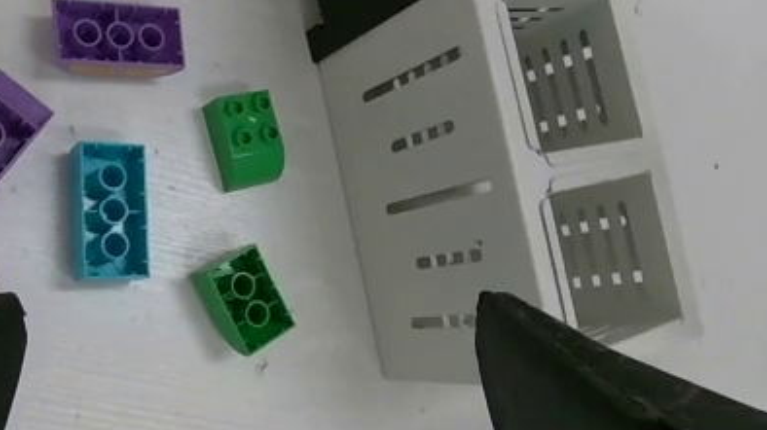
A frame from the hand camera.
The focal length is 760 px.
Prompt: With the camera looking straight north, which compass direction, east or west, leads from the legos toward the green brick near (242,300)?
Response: east

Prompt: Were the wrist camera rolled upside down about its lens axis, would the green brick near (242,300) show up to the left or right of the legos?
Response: left

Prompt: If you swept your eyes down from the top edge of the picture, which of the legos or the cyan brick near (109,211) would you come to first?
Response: the legos

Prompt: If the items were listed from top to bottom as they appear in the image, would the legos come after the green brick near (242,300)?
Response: no

